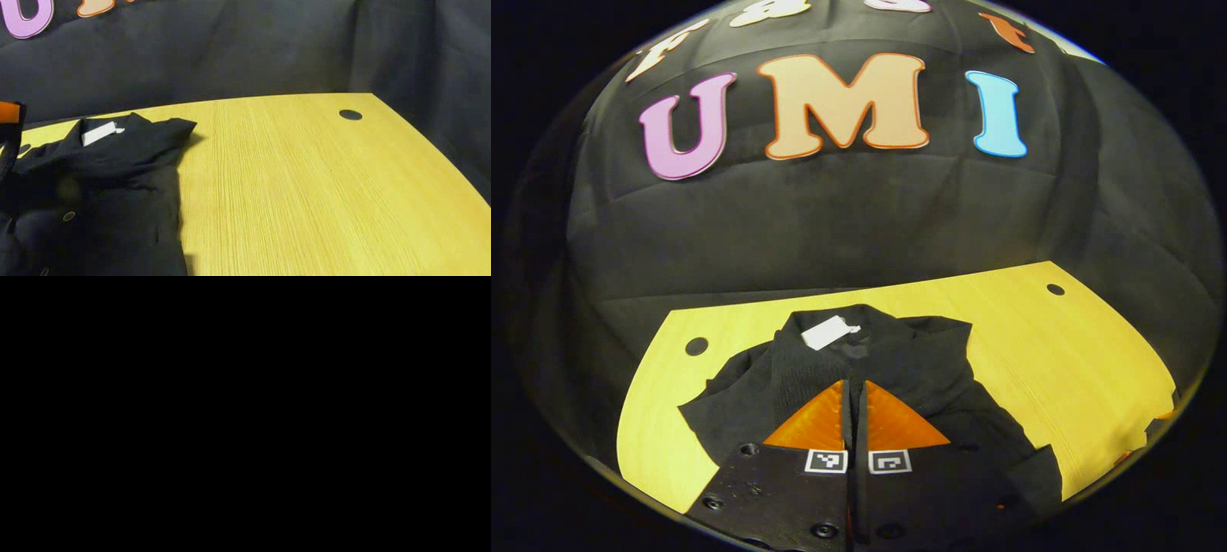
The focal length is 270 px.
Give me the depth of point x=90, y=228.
28.3 centimetres.
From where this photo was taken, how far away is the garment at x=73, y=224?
28.6 centimetres.
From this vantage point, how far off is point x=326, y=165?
41.1 centimetres.
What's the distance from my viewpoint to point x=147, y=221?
30.0 centimetres.
